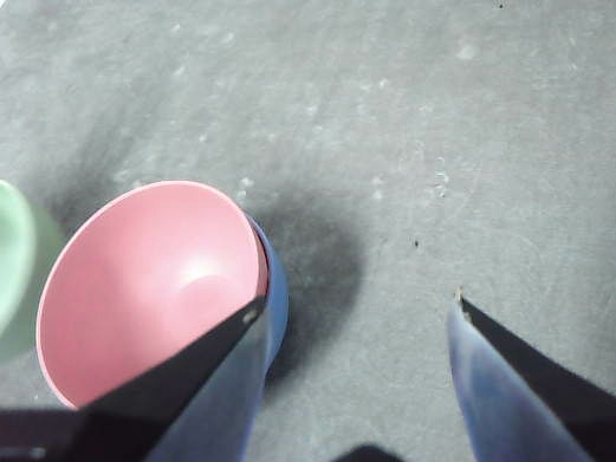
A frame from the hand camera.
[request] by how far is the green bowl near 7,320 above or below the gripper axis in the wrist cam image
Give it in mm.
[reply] Move 123 mm down.
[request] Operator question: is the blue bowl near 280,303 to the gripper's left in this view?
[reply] Yes
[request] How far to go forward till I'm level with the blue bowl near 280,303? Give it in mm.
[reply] 187 mm from the fingertips.
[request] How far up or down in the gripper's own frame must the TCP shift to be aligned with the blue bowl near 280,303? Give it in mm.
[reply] It's 113 mm down.
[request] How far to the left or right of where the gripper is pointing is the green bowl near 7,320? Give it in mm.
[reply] My estimate is 228 mm left.
